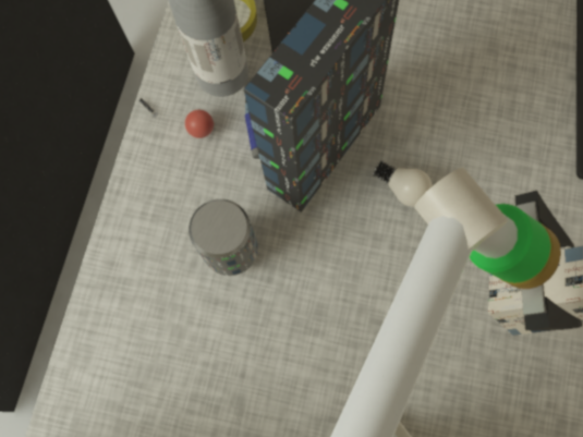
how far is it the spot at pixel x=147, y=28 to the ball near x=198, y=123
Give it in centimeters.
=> roughly 108.9cm
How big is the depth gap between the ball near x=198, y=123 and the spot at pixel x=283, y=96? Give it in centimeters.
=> roughly 27.9cm
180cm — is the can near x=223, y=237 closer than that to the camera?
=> yep
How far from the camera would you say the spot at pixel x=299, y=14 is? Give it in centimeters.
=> roughly 103.4cm
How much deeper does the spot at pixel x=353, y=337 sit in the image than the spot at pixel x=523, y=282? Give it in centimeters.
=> roughly 24.2cm
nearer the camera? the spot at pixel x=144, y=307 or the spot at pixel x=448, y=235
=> the spot at pixel x=448, y=235
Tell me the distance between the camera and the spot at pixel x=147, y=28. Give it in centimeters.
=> roughly 194.1cm
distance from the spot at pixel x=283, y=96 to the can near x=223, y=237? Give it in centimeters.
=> roughly 22.2cm
